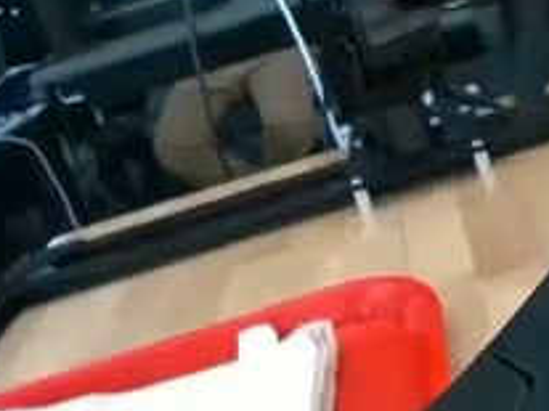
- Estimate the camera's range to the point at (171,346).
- Its depth is about 59.1 centimeters.
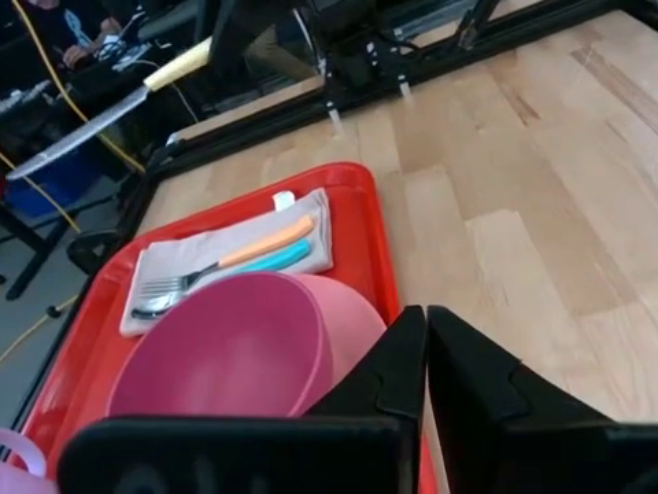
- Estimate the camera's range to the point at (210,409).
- Its depth is about 32.9 centimeters.
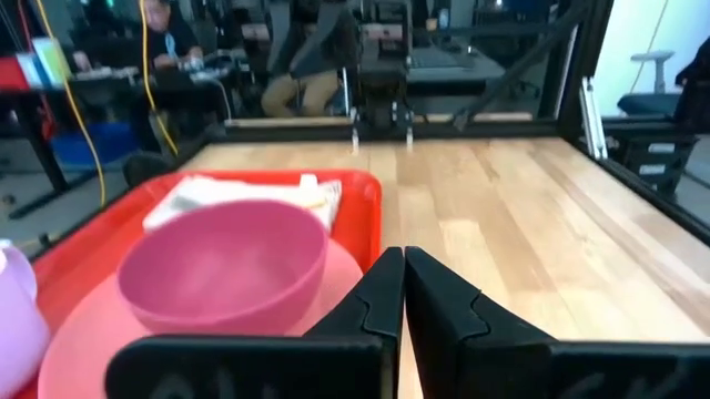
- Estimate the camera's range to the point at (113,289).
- Its depth is about 32.8 centimeters.
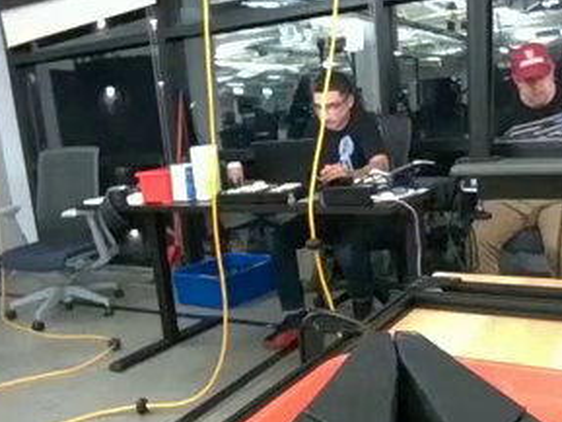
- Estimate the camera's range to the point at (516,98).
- Its depth is about 124.7 centimeters.
